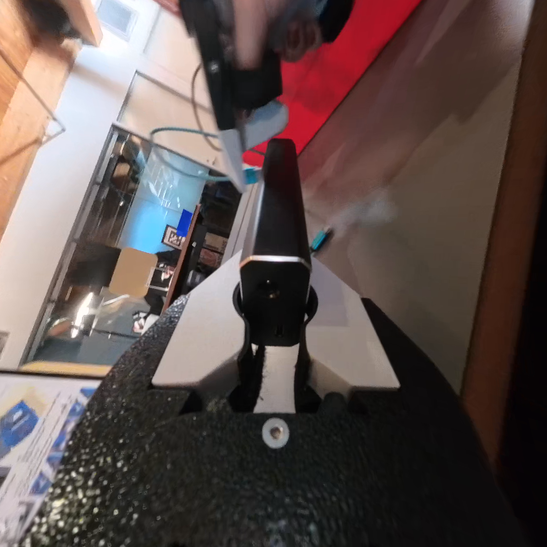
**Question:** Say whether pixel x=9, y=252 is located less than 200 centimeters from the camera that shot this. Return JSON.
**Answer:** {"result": false}

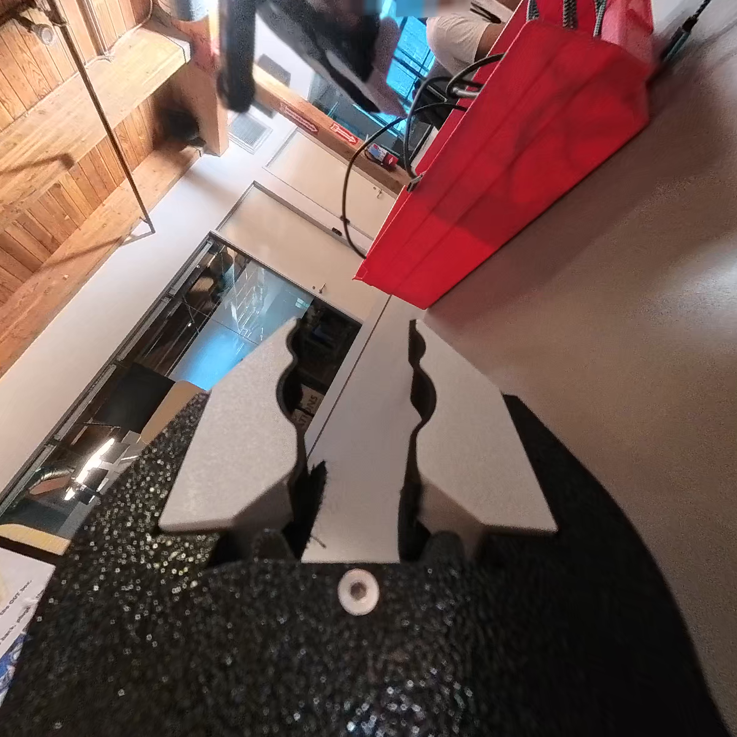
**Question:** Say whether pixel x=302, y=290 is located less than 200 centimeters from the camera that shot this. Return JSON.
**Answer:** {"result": false}

